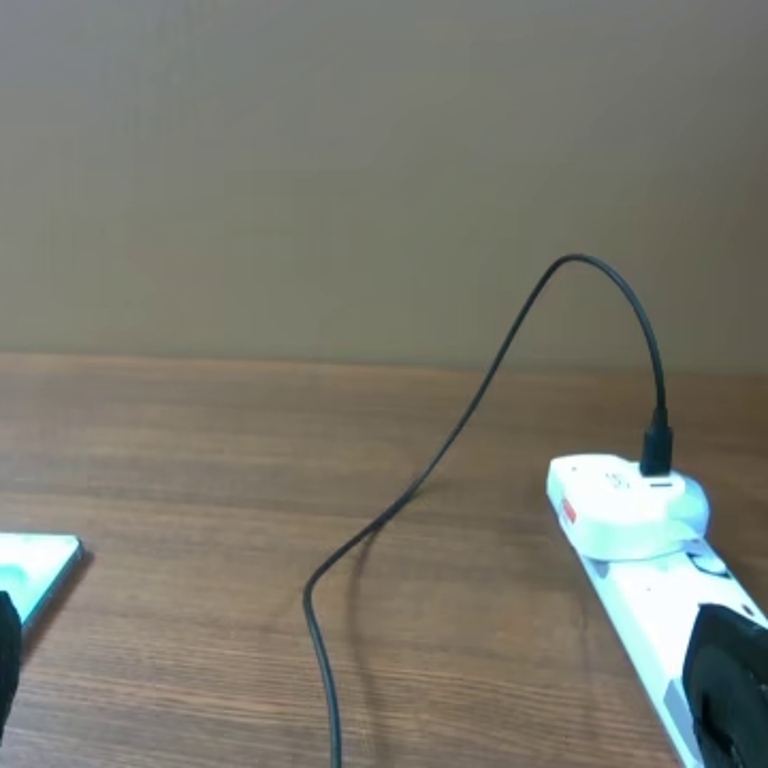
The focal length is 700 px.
Along the gripper's pointing direction, how far is the fingertip plane from the phone near x=22, y=564? Answer in cm. 23.4 centimeters
How far sideways must you move the gripper to be aligned with the phone near x=22, y=564? Answer in cm. left 18.6 centimeters
